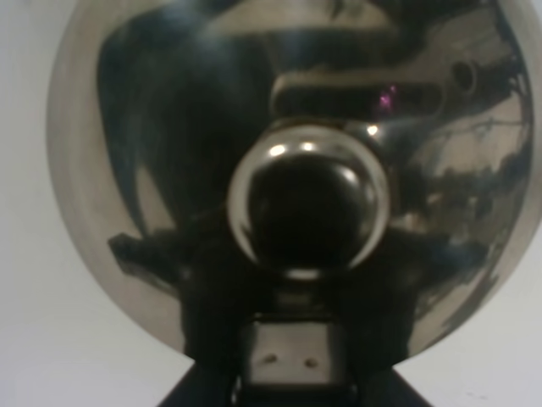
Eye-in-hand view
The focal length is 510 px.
Is the spot at (133, 374) more in the foreground than the spot at (535, 375)?
1) No 2) Yes

1) No

Is the spot at (135, 389) more in the foreground than the spot at (487, 324)?
1) Yes 2) No

2) No

Estimate the camera's range to the spot at (24, 239).
1) 55.0 centimeters 2) 111.5 centimeters 3) 225.8 centimeters 4) 27.2 centimeters

4) 27.2 centimeters

Camera-to-spot at (32, 260) range?
1) 9.9 centimeters 2) 13.9 centimeters 3) 19.5 centimeters 4) 27.3 centimeters

4) 27.3 centimeters

how far between the spot at (20, 286) and the spot at (24, 239)
1) 0.6 centimeters 2) 1.2 centimeters 3) 2.4 centimeters 4) 4.8 centimeters

3) 2.4 centimeters

Less than 50 centimeters between the lens and the spot at (20, 286)?
1) Yes 2) No

1) Yes

